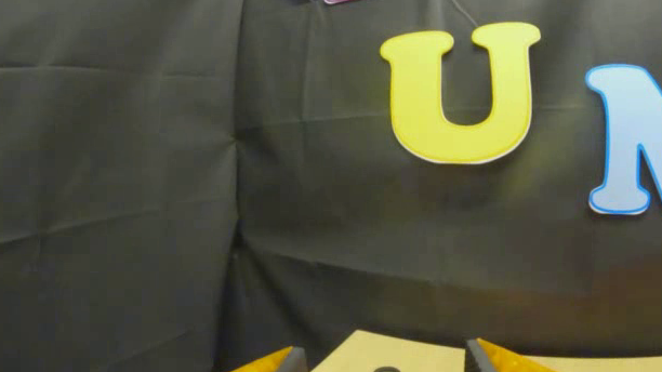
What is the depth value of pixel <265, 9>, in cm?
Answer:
117.2 cm
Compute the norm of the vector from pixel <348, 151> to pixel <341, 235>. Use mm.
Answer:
249 mm
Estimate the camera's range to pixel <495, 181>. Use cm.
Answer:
67.5 cm
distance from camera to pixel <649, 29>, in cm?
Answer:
44.2 cm
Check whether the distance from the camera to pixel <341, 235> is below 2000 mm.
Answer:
yes
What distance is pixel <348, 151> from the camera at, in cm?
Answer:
90.3 cm
